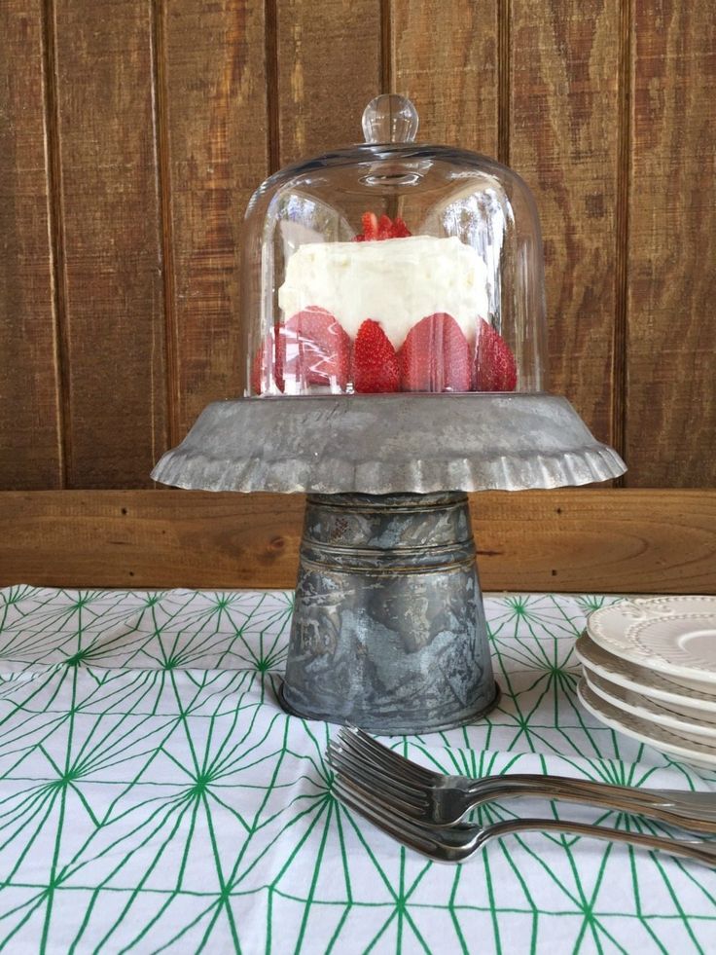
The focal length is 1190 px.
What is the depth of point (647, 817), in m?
0.52
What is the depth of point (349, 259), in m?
0.63
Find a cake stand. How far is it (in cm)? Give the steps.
Pixel: (389, 536)
Opposite edges: (381, 731), (393, 396)
Apparent size = sqrt((393 - 381)^2 + (731 - 396)^2) = 335 px
Real size ≈ 17.7 cm
Distance from the camera = focal length * real size / apparent size = 1190 * 17.7 / 335 = 62.9 cm
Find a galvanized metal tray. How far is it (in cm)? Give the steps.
Pixel: (389, 444)
Opposite edges: (163, 456), (615, 452)
Apparent size = sqrt((615 - 163)^2 + (456 - 452)^2) = 452 px
Real size ≈ 22.2 cm
Distance from the camera = focal length * real size / apparent size = 1190 * 22.2 / 452 = 58.4 cm
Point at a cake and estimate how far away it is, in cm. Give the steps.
Pixel: (385, 318)
Opposite edges: (282, 318), (488, 314)
Apparent size = sqrt((488 - 282)^2 + (318 - 314)^2) = 206 px
Real size ≈ 11.0 cm
Distance from the camera = focal length * real size / apparent size = 1190 * 11.0 / 206 = 63.5 cm
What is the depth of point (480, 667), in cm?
65.8
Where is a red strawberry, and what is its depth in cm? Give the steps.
Pixel: (315, 349)
Opposite edges: (304, 309), (333, 389)
Apparent size = sqrt((333 - 304)^2 + (389 - 309)^2) = 85 px
Real size ≈ 4.7 cm
Distance from the camera = focal length * real size / apparent size = 1190 * 4.7 / 85 = 65.8 cm
